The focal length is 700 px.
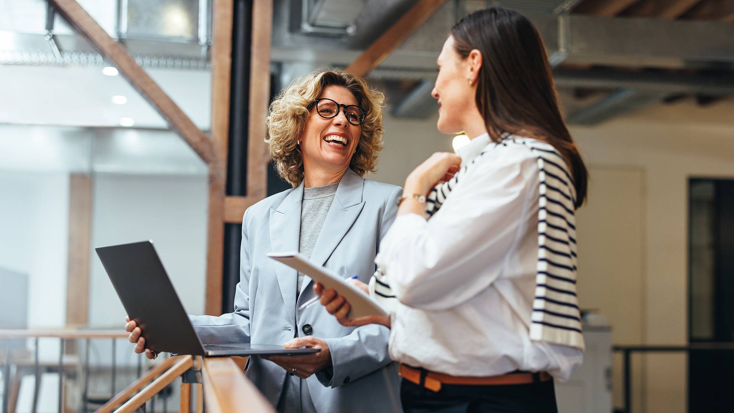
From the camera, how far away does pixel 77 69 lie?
18.7 feet

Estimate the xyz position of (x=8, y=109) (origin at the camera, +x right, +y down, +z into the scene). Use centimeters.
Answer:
(-285, -77, 559)

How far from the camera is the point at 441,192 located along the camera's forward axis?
4.08ft

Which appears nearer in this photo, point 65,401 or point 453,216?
point 453,216

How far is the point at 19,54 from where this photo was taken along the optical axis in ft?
15.7

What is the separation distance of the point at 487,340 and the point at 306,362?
1.87ft

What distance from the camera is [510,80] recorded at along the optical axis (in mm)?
1204

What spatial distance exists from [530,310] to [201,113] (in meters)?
5.11

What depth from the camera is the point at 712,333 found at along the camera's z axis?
7.30 metres

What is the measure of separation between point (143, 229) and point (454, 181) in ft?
16.6

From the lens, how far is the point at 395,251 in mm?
1130

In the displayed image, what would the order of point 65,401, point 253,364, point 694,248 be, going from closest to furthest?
point 253,364, point 65,401, point 694,248

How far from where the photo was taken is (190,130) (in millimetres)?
3496

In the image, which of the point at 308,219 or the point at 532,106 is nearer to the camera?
the point at 532,106

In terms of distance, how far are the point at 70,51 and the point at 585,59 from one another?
11.3 feet

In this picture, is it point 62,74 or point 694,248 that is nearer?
point 62,74

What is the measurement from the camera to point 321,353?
157 cm

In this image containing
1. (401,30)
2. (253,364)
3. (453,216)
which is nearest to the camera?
(453,216)

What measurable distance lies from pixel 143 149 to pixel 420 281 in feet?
17.1

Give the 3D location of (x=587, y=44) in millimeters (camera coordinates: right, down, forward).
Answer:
(1421, -1040, 4535)

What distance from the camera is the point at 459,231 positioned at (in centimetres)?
107

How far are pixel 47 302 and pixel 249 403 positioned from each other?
5.16m

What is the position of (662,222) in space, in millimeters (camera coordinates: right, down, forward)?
(3051, 164, 7270)
